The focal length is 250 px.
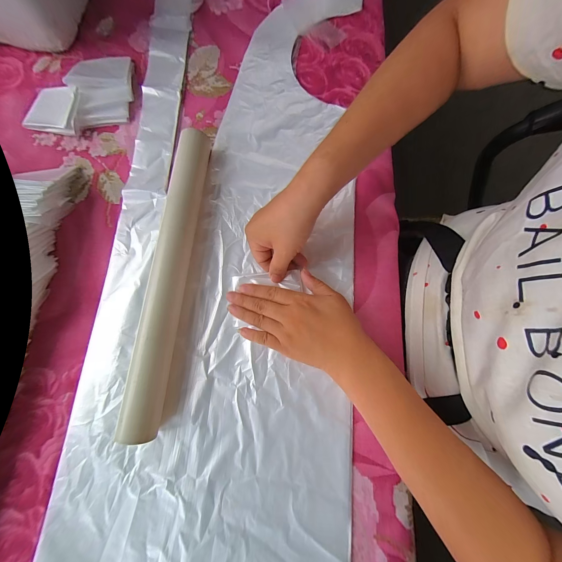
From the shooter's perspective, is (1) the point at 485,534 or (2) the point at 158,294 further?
(2) the point at 158,294

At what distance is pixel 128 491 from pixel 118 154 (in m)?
0.413

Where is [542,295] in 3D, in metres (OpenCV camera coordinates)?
(0.170, 0.010, 0.161)

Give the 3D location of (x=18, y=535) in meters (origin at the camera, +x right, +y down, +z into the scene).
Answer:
(-0.265, 0.257, 0.249)

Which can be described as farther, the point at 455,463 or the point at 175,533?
the point at 175,533

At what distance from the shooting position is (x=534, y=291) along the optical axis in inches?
6.46

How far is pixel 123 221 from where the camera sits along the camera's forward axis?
322 mm

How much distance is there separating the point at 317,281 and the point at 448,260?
0.523 feet

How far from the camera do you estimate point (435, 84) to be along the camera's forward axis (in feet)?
0.748

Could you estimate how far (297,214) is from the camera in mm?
237

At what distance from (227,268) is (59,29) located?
0.435 metres

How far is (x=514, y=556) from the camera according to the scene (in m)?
0.163

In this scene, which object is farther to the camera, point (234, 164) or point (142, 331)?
point (234, 164)

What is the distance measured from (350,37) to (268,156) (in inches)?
9.76

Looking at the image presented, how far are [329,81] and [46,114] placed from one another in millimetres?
404

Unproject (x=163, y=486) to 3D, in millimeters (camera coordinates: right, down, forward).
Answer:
(-122, 214, 257)

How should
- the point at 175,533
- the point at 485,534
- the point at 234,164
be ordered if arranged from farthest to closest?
1. the point at 234,164
2. the point at 175,533
3. the point at 485,534

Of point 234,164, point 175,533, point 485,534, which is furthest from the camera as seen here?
point 234,164

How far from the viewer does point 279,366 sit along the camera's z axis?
0.932ft

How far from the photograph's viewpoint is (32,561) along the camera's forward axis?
241 mm

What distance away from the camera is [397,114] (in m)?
0.228

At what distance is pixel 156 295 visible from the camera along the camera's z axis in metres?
0.268
